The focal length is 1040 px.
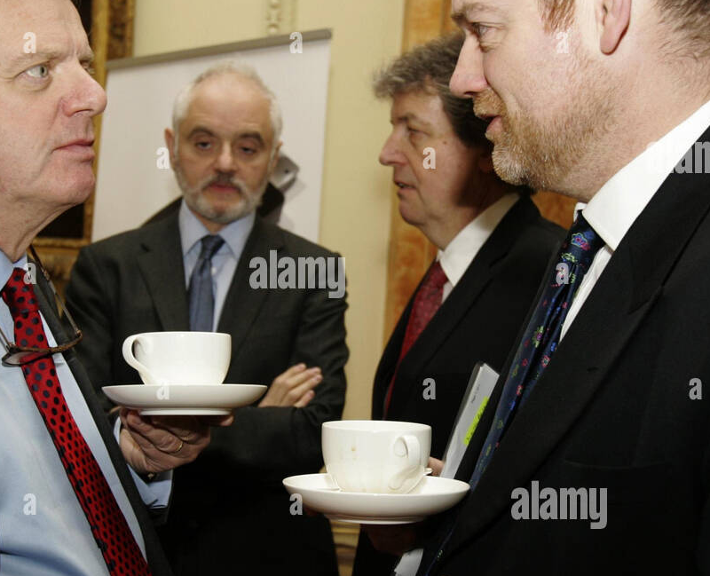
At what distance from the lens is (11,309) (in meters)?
1.85

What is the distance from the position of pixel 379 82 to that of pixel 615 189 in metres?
1.81

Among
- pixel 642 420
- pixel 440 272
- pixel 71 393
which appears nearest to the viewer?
pixel 642 420

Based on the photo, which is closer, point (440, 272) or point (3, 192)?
point (3, 192)

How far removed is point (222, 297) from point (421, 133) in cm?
80

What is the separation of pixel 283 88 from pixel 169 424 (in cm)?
283

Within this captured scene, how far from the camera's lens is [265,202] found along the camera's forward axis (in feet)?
14.8

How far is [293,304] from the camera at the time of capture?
127 inches

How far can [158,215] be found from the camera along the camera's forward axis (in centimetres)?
381

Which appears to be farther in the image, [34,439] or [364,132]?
[364,132]

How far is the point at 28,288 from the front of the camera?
6.20 feet

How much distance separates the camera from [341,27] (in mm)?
5040

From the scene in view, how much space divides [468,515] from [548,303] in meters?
0.38

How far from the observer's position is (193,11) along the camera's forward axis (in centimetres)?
506

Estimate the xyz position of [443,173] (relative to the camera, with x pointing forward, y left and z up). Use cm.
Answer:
(304, -26, 33)

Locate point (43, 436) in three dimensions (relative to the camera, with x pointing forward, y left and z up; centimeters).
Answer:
(174, 53, -25)

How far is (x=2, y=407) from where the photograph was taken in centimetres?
168

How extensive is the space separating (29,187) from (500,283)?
1299 millimetres

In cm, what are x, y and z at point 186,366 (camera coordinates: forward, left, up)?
(188, 31, -14)

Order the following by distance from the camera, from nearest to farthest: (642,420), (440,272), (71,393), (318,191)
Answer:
(642,420) < (71,393) < (440,272) < (318,191)

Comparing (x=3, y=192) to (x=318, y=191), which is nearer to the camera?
(x=3, y=192)

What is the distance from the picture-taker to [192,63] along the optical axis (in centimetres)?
459

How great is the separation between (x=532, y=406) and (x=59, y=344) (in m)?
0.93
